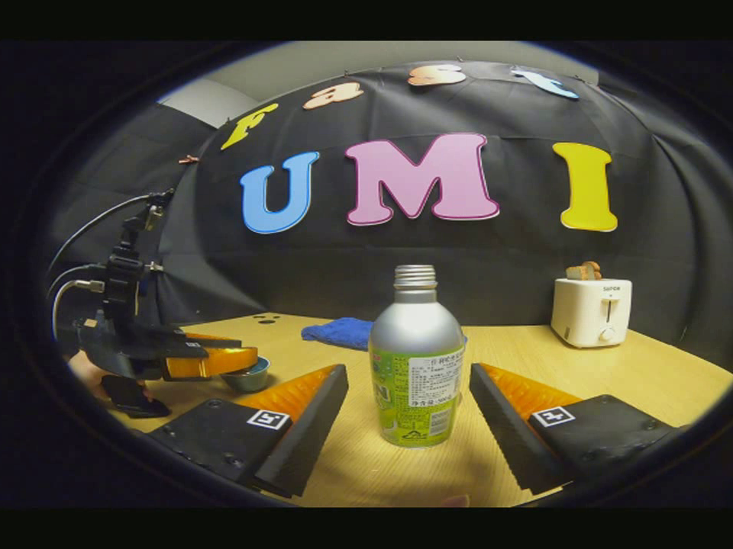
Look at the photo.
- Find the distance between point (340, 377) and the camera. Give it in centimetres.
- I'd estimate 14.3 cm.
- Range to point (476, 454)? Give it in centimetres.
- Estimated at 14.0 cm.
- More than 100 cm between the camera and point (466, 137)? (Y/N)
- N
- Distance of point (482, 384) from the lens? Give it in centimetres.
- Estimated at 11.4 cm.
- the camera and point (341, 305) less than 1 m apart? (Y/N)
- Y
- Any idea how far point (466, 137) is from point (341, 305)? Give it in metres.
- It comes to 0.608 m.
